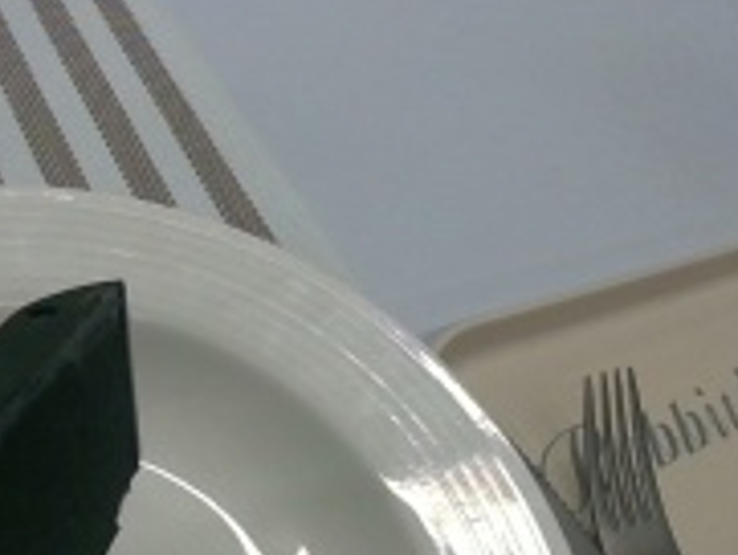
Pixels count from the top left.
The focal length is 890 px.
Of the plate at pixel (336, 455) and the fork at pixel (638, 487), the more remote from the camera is the fork.
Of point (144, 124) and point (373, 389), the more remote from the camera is point (144, 124).
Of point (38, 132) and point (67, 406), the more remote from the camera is point (38, 132).
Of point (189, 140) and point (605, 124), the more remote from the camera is point (605, 124).
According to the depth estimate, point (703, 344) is 12 in from the camera.
